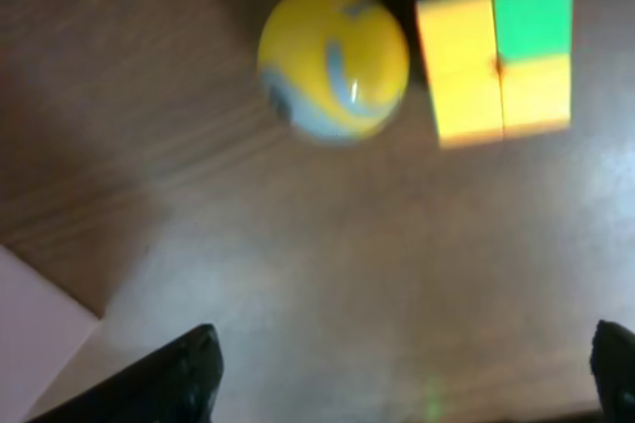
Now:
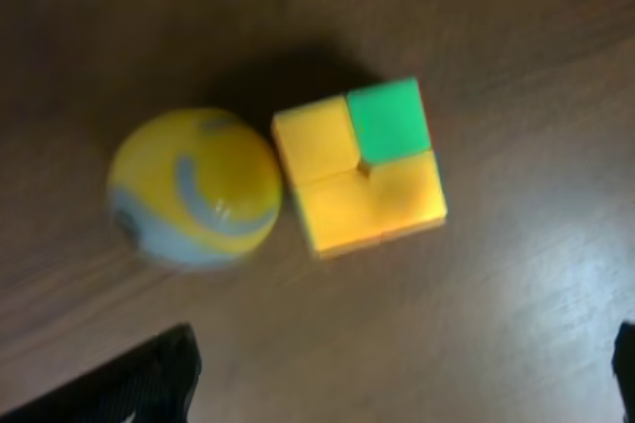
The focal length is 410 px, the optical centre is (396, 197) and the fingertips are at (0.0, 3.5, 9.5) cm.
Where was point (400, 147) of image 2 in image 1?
[538, 48]
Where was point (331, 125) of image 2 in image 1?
[473, 19]
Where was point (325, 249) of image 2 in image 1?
[448, 136]
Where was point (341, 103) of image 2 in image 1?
out of view
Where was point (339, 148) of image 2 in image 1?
[477, 43]
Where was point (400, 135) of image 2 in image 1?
[541, 35]
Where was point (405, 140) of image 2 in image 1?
[545, 41]
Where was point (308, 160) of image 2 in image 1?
[445, 52]
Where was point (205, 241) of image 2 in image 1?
[343, 120]
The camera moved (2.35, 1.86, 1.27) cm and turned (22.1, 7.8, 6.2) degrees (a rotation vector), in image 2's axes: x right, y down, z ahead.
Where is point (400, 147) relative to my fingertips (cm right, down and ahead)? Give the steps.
In image 1: (538, 48)
Lens distortion: small
With the camera's turn undone = (538, 48) rotated by (-22.1, -7.8, -6.2) degrees = (464, 204)
Shift in x = 464 - 400 = 64 px
Pixels from centre = 464 - 396 = 68 px
Depth = (focal length * move right - pixels from centre * move ahead) / shift = (410 * 2.35 - 68 * 1.27) / 64 = (963.5 - 86.36) / 64 = 877.14 / 64 = 13.7 cm
Right of the camera = (x - centre x) * depth / focal length = (400 - 396) * 13.7 / 410 = 0.1 cm
Down from the camera = (y - centre y) * depth / focal length = (147 - 197) * 13.7 / 410 = -1.7 cm
Offset = (right, down, depth) - fingertips = (0.1, -1.7, 13.7) - (0.0, 3.5, 9.5) = (0.1, -5.2, 4.2) cm
Between the fingers? no
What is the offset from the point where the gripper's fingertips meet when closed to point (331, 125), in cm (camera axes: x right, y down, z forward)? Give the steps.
In image 1: (473, 19)
Lens distortion: small
With the camera's turn undone = (473, 19) rotated by (-22.1, -7.8, -6.2) degrees = (402, 185)
Shift in x = 402 - 331 = 71 px
Pixels from centre = 402 - 396 = 6 px
Depth = (focal length * move right - pixels from centre * move ahead) / shift = (410 * 2.35 - 6 * 1.27) / 71 = (963.5 - 7.62) / 71 = 955.88 / 71 = 13.5 cm
Right of the camera = (x - centre x) * depth / focal length = (331 - 396) * 13.5 / 410 = -2.1 cm
Down from the camera = (y - centre y) * depth / focal length = (125 - 197) * 13.5 / 410 = -2.4 cm
Offset = (right, down, depth) - fingertips = (-2.1, -2.4, 13.5) - (0.0, 3.5, 9.5) = (-2.1, -5.9, 4.0) cm
Between the fingers? no
